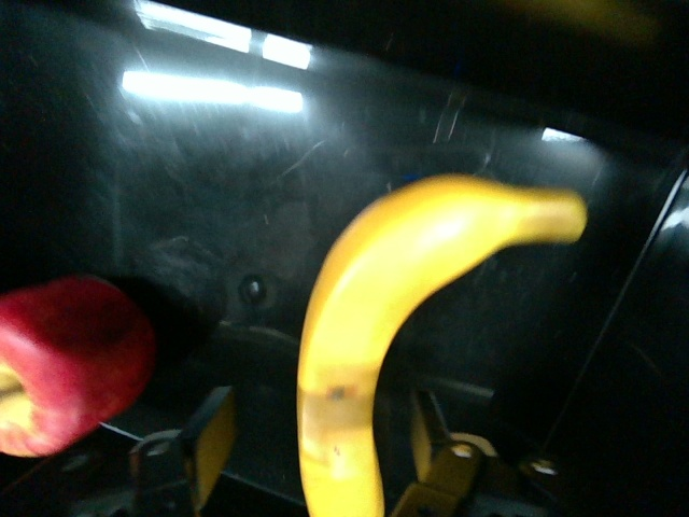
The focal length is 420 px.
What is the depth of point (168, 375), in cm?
21.8
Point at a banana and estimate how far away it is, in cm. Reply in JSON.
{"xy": [366, 312], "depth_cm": 14.7}
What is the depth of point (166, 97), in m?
0.182
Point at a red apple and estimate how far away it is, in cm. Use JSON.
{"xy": [66, 366], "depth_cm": 15.3}
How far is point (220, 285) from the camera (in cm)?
20.0
